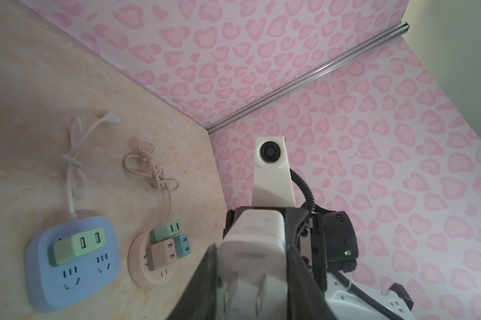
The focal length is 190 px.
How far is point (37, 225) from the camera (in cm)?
26.7
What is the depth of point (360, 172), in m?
0.749
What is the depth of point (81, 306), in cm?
27.7
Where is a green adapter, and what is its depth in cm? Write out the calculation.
Pixel: (76, 245)
Endpoints: (74, 234), (83, 255)
Apparent size = √((83 − 74)² + (255 − 234)²) = 23 px
Actual size ≈ 2.7 cm
Distance from the camera = focal length × actual size ÷ apparent size = 190 × 2.7 ÷ 23 = 22.3 cm
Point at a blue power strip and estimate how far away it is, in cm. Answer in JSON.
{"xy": [70, 273], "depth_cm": 25.8}
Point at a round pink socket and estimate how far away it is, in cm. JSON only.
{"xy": [148, 273], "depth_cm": 35.7}
